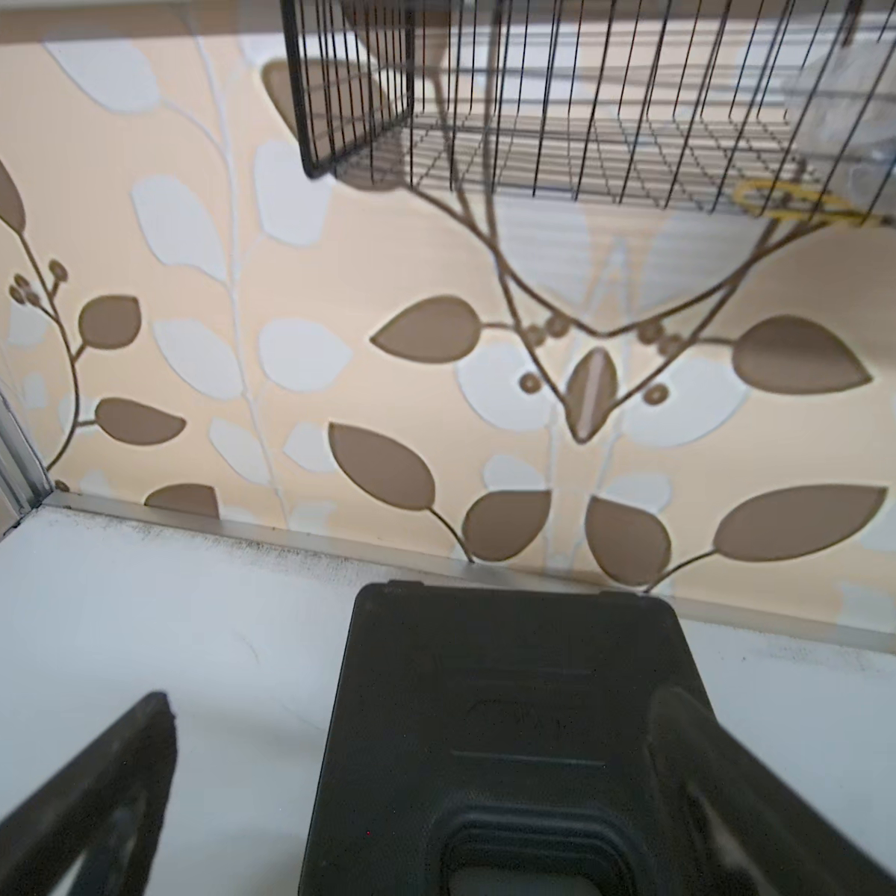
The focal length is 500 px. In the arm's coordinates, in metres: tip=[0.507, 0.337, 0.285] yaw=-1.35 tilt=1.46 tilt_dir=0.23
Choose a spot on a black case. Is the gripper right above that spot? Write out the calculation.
Black case: at (515, 676)
Going straight down, the gripper lands: below the image
Error right in the image ~ 0.055 m
Error up in the image ~ 0.139 m
Image right, in the arm's axes = (cos(yaw), sin(yaw)) = (cos(-1.35), sin(-1.35)) = (0.219, -0.976)
Image up, in the arm's axes = (-sin(yaw), cos(yaw)) = (0.976, 0.219)
Move = error right * image right + error up * image up = 0.055 * (0.219, -0.976) + 0.139 * (0.976, 0.219) = (0.148, -0.023) m
Goal = tip + move = (0.507, 0.337) + (0.148, -0.023) = (0.655, 0.314) m
Distance to move = sqrt(0.148**2 + (-0.023)**2) = 0.150 m
Lined up (within 0.02 m)? 0.150 >= 0.02, so no
